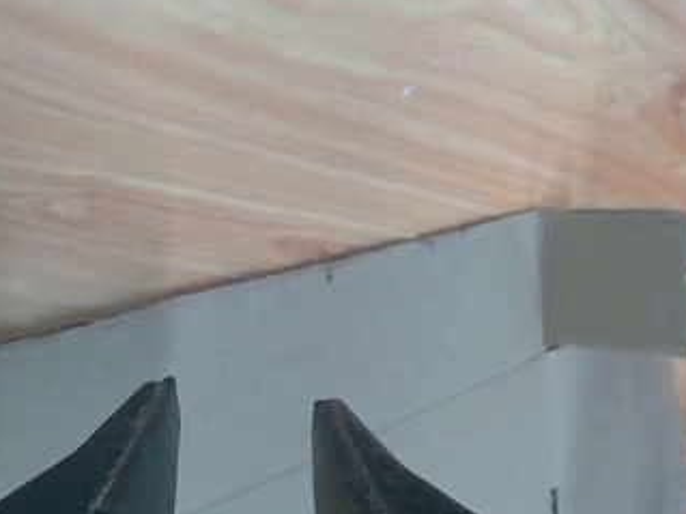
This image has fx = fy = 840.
depth of the box @ x=405, y=358
Answer:
28.7 cm
Estimate depth: pixel x=299, y=280.
Answer:
24.8 cm
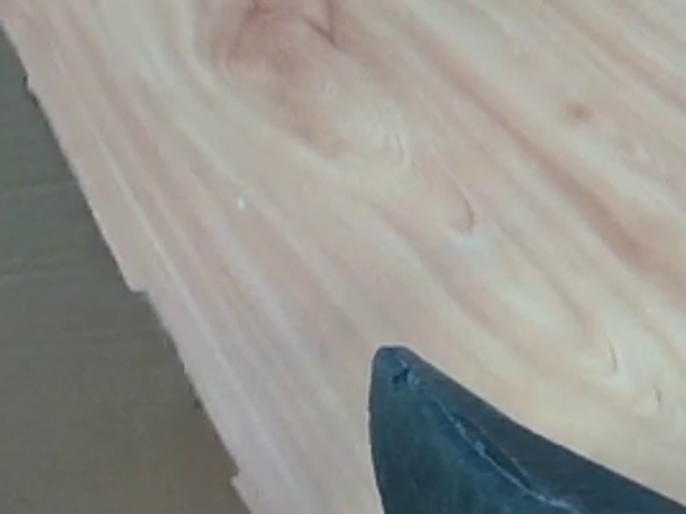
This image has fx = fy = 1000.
depth of pixel x=574, y=154
Answer:
32.3 cm
Estimate depth: pixel x=385, y=297.
Answer:
31.0 cm
